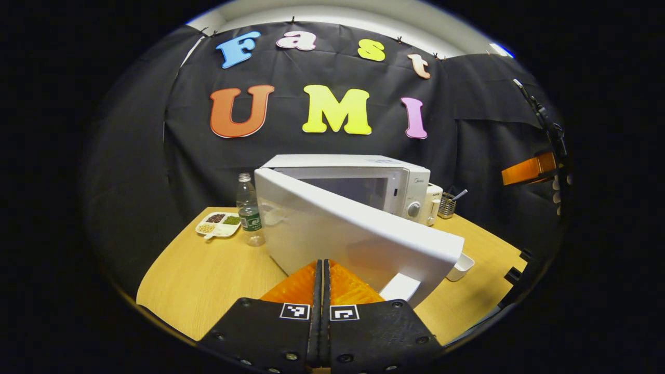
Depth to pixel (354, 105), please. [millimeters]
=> about 725 mm
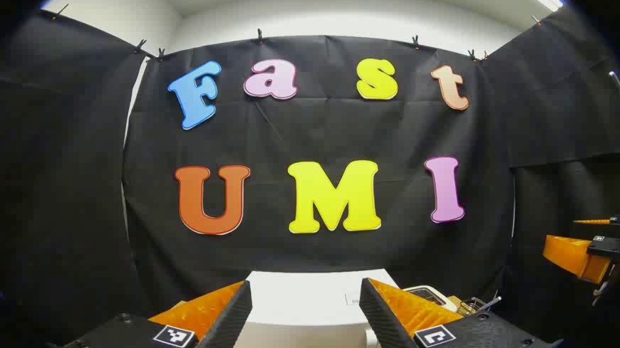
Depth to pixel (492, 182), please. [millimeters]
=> about 752 mm
